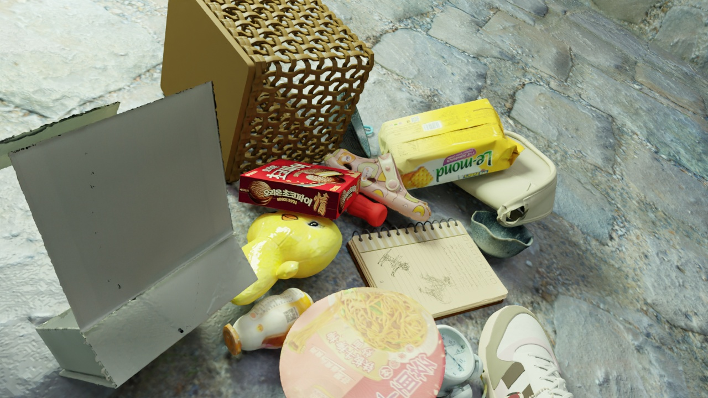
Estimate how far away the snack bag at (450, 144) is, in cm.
91.7
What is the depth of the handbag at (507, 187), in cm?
93.4
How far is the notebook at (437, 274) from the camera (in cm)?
78.8
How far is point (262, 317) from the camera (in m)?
0.58
